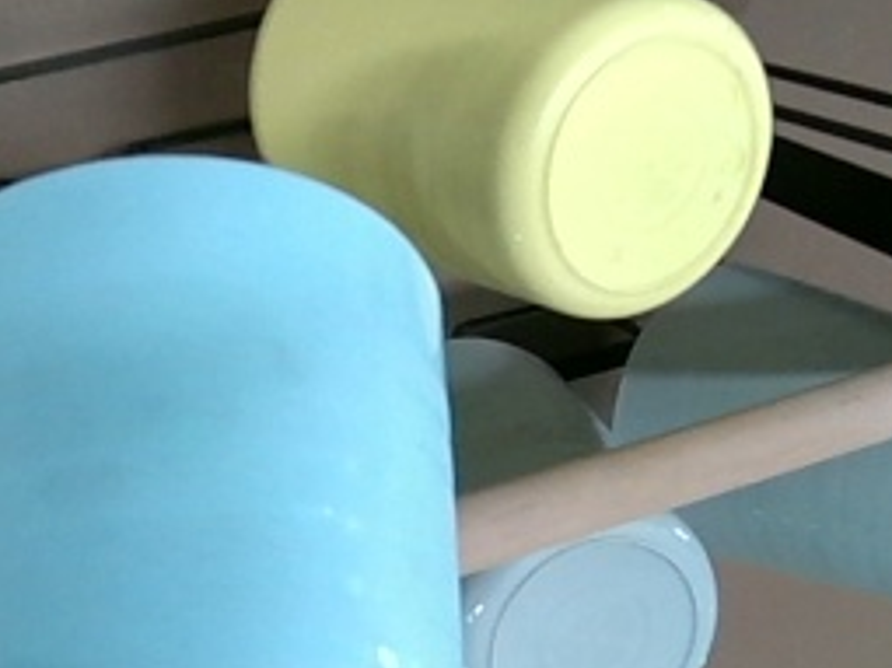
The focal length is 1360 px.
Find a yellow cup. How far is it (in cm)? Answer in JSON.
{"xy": [540, 106], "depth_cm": 22.5}
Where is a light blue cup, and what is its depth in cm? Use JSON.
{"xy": [176, 554], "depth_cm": 13.1}
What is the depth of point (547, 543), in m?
0.238
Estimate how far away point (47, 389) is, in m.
0.137
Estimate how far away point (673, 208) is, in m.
0.237
